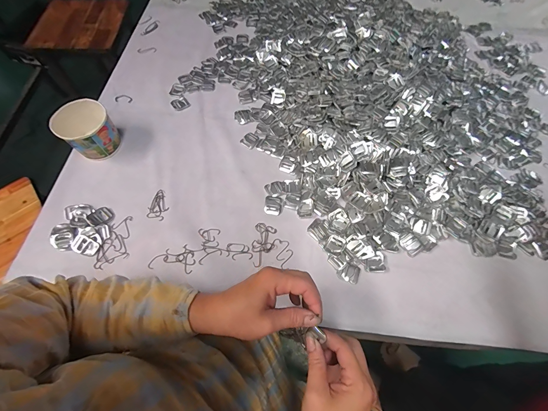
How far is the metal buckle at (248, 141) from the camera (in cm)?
55.6
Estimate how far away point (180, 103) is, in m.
0.60
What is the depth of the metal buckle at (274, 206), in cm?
49.7
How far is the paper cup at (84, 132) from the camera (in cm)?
51.9
